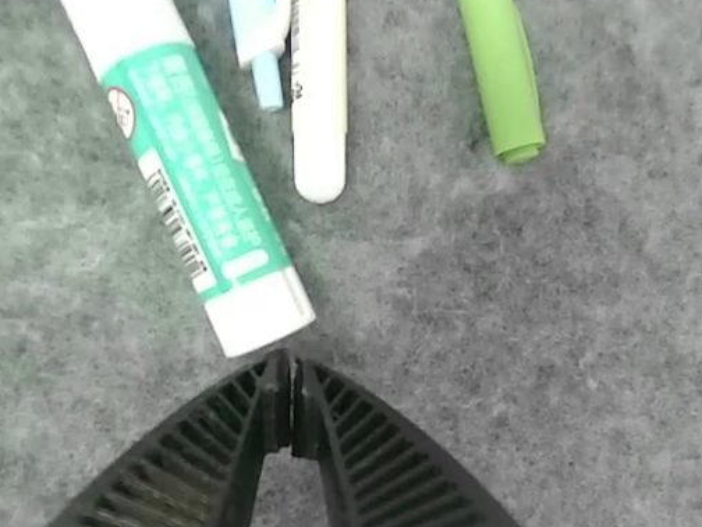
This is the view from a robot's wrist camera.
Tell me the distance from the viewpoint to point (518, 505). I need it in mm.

around 147mm

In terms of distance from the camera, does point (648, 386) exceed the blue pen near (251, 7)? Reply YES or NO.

YES

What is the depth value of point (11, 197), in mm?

around 129mm

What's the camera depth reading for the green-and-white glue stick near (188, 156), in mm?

around 122mm

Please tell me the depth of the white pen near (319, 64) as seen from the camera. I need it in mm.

around 136mm

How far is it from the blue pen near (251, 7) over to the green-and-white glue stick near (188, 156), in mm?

around 38mm

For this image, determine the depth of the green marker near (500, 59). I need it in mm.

around 143mm

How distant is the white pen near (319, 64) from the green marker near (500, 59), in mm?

around 41mm

